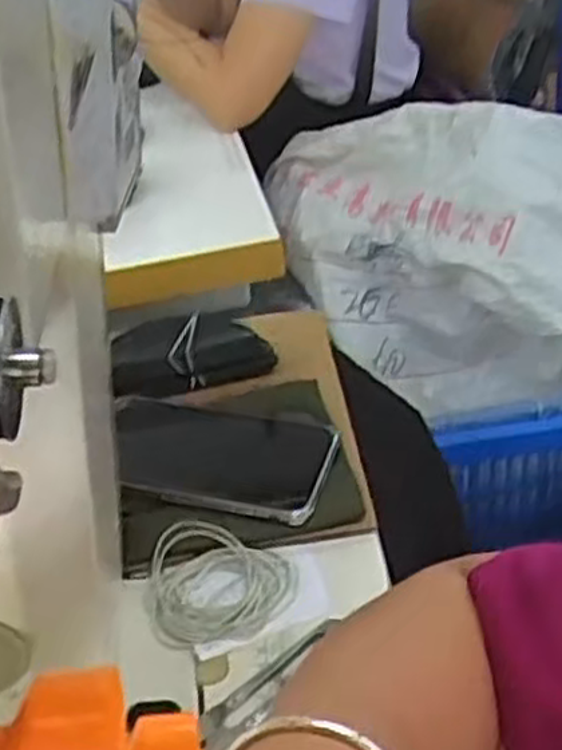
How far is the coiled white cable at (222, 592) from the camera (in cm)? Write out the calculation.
Opposite edges: (148, 584), (298, 584)
True size: about 8.6 cm
Size in pixels = 298 - 148 = 150 px
Focal length: about 940 px
Depth = focal length * true size / size in pixels = 940 * 8.6 / 150 = 53.9 cm
